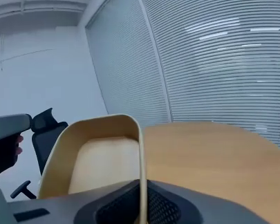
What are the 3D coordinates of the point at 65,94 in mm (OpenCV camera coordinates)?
(-1125, -300, 1427)

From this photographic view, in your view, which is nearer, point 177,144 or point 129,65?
point 177,144

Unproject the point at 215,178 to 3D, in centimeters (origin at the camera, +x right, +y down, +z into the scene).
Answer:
(22.8, 19.1, 22.9)

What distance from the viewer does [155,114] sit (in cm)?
109.0

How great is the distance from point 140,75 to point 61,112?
125.5cm

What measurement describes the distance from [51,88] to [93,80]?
0.65 meters

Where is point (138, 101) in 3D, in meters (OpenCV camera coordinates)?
(-0.016, -0.122, 1.193)

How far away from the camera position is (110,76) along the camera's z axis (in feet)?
4.60

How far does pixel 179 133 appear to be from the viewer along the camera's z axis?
24.06 inches

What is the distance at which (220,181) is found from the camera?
0.21 metres

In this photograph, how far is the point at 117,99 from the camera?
56.89 inches

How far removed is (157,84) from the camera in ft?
3.19

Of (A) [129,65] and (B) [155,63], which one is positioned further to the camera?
(A) [129,65]

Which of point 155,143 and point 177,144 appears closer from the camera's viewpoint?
point 177,144

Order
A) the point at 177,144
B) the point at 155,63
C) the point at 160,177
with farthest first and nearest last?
the point at 155,63 > the point at 177,144 > the point at 160,177

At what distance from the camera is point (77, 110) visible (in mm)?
1510

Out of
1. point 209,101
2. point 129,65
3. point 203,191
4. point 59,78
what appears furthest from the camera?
point 59,78

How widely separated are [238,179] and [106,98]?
5.579ft

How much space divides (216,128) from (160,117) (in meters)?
0.58

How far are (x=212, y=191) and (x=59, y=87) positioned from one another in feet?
6.37

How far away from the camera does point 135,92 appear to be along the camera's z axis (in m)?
1.18

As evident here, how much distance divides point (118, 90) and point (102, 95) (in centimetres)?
43.4

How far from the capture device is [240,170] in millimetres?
212
